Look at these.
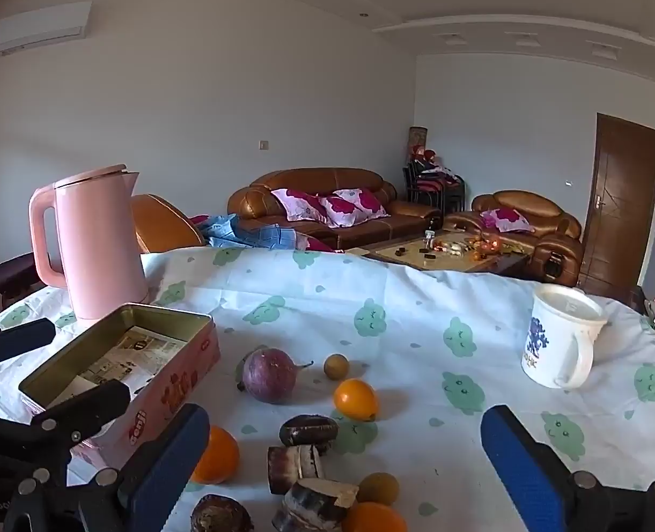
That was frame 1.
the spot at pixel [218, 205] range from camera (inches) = 108.0
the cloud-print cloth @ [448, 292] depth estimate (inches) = 16.9
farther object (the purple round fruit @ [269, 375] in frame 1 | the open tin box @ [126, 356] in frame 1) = open tin box
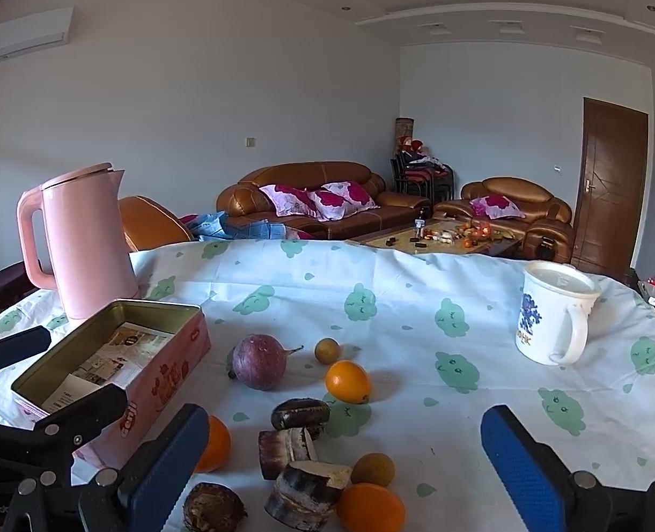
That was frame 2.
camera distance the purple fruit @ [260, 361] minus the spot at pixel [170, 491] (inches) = 7.7
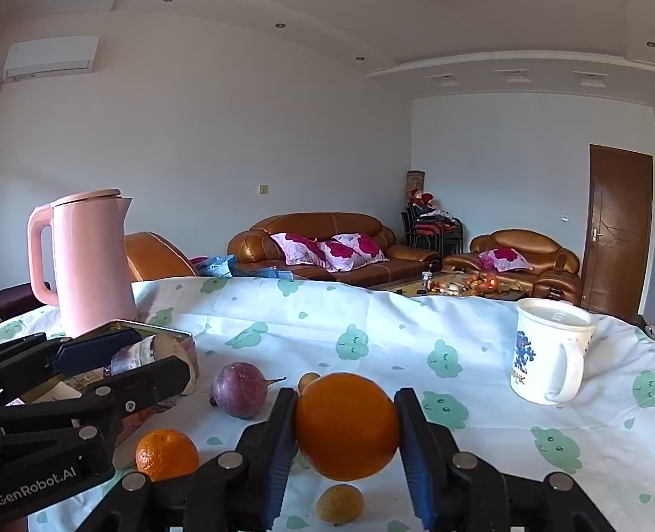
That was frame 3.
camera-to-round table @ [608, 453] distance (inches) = 6.8
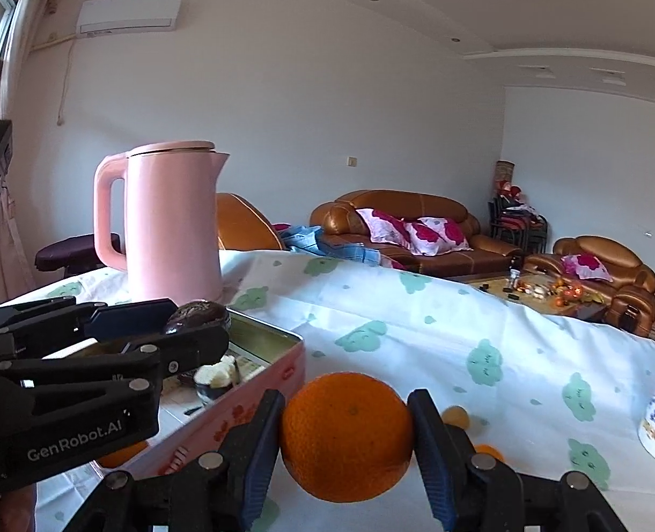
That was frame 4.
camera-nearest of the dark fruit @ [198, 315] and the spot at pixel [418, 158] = dark fruit @ [198, 315]
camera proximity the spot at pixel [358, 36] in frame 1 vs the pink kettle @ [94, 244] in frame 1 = pink kettle @ [94, 244] in frame 1
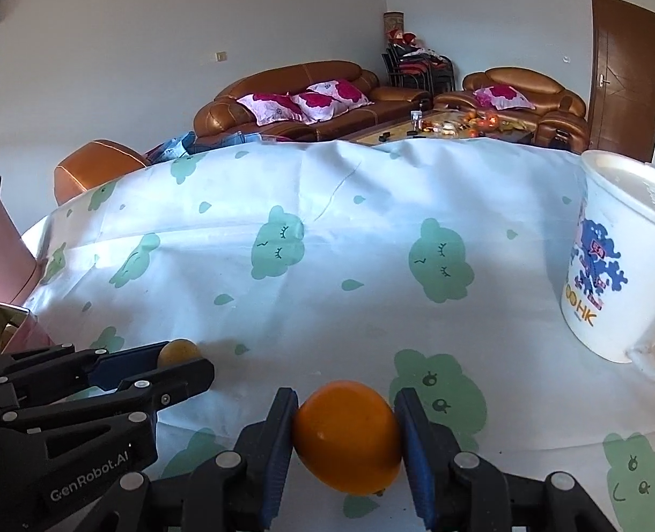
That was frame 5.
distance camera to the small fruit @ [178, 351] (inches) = 6.1
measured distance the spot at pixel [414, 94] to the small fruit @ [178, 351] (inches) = 134.1
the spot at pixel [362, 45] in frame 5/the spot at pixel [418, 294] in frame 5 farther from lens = spot at pixel [362, 45] in frame 5
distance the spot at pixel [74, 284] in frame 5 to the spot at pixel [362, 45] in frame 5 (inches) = 161.9
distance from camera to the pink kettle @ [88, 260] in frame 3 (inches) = 15.5
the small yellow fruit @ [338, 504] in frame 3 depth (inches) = 6.1
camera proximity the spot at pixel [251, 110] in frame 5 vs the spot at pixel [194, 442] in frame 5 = spot at pixel [194, 442] in frame 5
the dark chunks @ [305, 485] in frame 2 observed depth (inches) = 5.6
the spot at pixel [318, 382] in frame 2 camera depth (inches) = 11.5
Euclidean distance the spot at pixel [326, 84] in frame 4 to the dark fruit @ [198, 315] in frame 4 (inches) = 117.2
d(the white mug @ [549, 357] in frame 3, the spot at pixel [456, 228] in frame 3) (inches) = 162.2
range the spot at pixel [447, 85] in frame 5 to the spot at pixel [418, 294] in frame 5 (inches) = 158.5
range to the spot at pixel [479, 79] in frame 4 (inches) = 139.6
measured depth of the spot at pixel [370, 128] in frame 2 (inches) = 159.0
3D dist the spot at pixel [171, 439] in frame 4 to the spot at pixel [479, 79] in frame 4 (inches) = 188.0
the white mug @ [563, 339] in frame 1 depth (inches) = 10.6
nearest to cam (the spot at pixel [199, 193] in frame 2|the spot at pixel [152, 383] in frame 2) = spot at pixel [152, 383] in frame 2
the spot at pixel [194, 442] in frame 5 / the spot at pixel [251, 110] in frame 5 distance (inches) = 96.2
